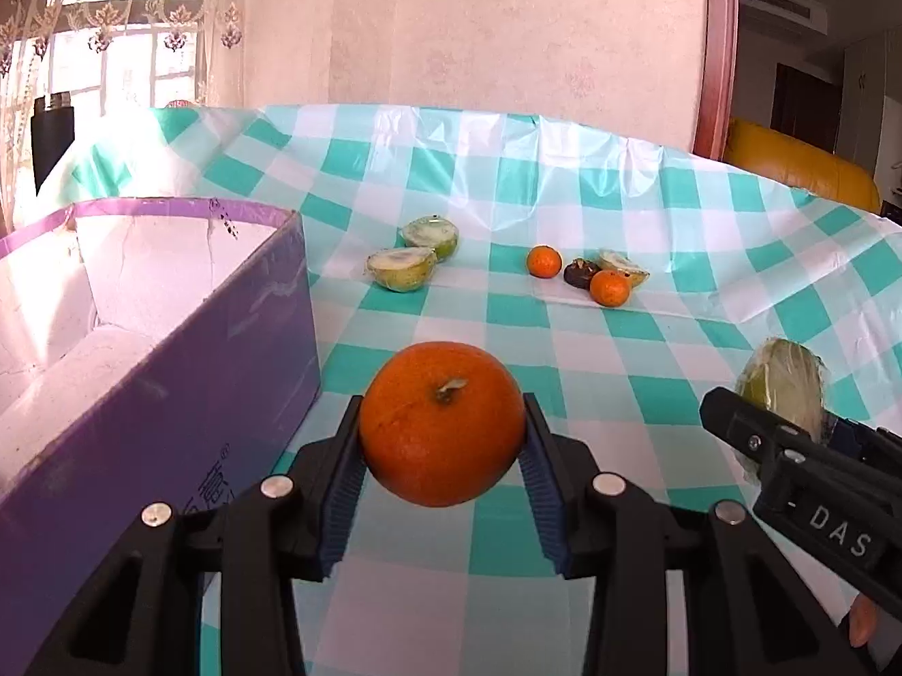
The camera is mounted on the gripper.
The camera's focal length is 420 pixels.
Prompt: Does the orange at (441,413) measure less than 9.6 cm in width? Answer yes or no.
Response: yes

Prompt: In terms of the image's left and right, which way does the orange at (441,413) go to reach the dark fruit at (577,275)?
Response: right

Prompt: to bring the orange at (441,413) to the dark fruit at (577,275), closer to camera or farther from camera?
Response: farther

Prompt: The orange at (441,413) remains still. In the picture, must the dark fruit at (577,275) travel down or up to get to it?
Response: down

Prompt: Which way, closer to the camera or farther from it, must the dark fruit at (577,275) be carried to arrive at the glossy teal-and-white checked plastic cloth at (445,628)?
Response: closer

